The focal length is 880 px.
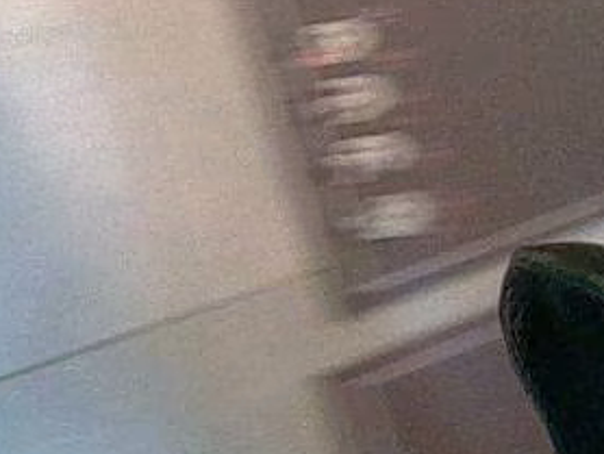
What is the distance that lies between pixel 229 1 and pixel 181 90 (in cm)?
8.0

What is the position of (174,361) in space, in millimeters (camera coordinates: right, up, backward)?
(-92, -96, -632)

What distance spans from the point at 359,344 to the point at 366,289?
0.136ft

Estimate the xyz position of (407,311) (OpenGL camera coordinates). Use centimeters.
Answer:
(7.8, -6.5, -71.0)

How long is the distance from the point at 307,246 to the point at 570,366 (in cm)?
58.5

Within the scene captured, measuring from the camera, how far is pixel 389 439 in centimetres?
69.4

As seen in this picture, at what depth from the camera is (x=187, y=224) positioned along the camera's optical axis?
0.64m

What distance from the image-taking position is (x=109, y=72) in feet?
2.03

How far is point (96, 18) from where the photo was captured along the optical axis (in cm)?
61.6

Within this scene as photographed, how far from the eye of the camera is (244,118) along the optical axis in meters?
0.66

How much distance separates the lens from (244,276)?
0.66 m

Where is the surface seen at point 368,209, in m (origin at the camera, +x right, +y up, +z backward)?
(0.049, 0.014, -0.698)

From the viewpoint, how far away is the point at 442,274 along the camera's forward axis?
726 millimetres

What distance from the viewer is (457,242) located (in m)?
0.73

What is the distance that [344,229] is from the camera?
2.263ft
